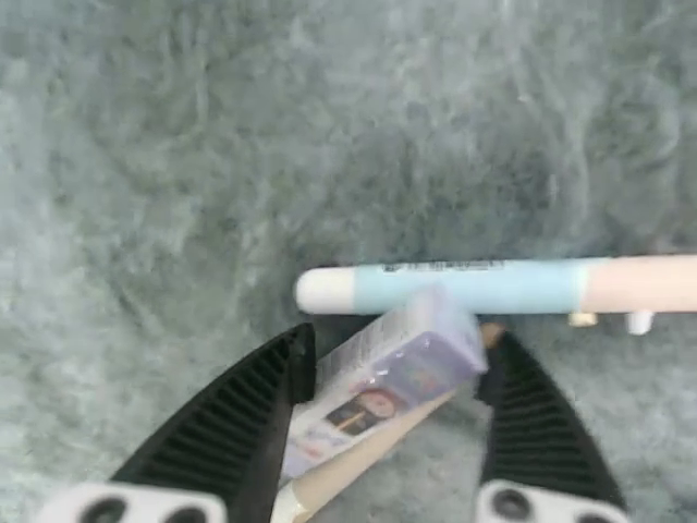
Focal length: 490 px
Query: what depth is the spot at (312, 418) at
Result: I'd estimate 0.111 m.
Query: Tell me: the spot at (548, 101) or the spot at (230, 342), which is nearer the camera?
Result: The spot at (548, 101) is nearer the lens.
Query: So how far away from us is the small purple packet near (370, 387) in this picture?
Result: That's 0.106 m.
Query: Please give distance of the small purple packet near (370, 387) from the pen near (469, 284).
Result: Looks like 0.032 m.
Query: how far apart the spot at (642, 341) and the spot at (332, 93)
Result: About 0.093 m.
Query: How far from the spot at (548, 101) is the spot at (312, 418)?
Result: They're about 0.087 m apart.
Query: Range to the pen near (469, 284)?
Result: About 0.110 m from the camera.
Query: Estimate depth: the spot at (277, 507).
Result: The spot at (277, 507) sits about 0.133 m away.
